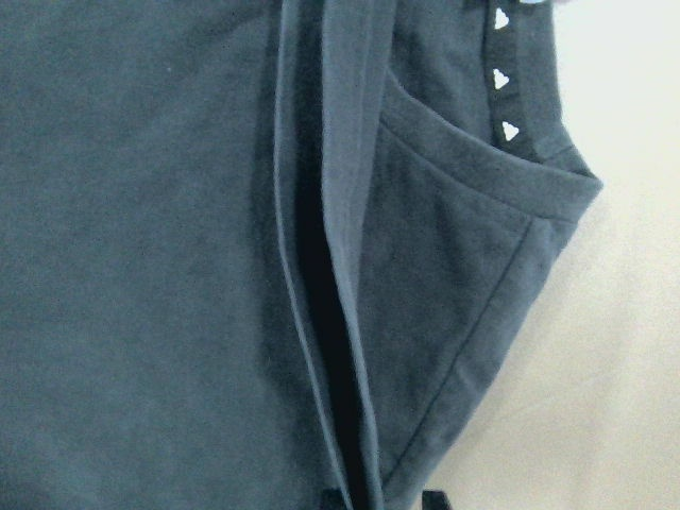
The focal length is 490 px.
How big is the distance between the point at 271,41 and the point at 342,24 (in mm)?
24

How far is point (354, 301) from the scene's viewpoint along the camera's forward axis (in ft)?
0.520

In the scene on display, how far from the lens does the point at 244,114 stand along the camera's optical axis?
0.530 ft

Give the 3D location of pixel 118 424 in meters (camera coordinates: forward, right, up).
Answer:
(0.156, -0.071, -0.054)

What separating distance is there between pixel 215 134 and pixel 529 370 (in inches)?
5.23

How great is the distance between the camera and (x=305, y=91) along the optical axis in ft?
0.529

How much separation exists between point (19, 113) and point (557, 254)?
182mm

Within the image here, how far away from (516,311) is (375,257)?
0.049 meters

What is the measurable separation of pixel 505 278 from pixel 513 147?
4.6 centimetres

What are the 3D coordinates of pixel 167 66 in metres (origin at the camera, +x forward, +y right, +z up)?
(0.161, -0.057, 0.061)

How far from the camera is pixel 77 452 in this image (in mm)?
154

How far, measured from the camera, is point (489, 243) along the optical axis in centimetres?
16.1

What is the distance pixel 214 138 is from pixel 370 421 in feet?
0.342

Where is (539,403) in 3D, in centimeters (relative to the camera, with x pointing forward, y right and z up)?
(16.9, 6.8, -5.2)

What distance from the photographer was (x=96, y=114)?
16.0cm

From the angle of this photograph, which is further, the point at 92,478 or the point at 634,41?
the point at 634,41

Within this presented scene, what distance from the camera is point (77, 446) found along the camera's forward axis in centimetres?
15.4

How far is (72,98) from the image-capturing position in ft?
0.523

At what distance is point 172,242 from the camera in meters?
0.159
